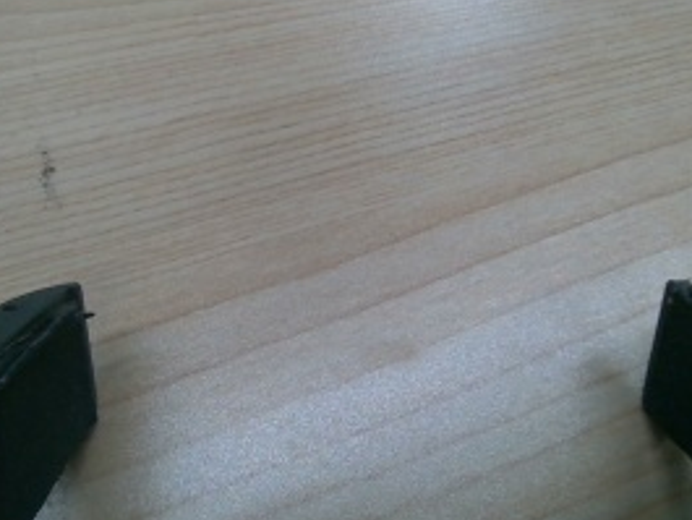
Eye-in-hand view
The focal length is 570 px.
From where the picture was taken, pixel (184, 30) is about 5.3 in away.
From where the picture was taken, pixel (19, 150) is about 4.6 in away.
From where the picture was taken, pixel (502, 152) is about 4.7 in away.
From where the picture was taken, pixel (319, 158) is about 4.7 in away.
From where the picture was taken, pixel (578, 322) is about 4.1 in away.
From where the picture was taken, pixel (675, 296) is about 3.2 in away.
